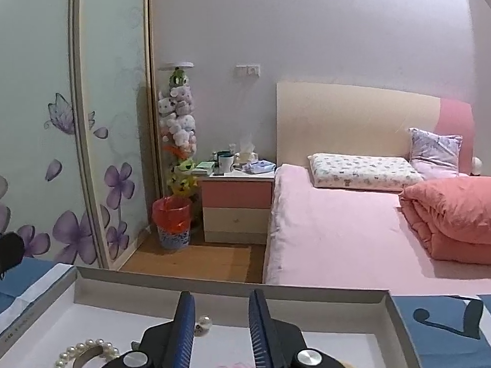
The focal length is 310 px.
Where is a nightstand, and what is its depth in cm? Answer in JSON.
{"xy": [237, 200], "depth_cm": 192.1}
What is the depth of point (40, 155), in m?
1.140
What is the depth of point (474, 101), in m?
1.616
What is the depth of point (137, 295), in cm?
30.4
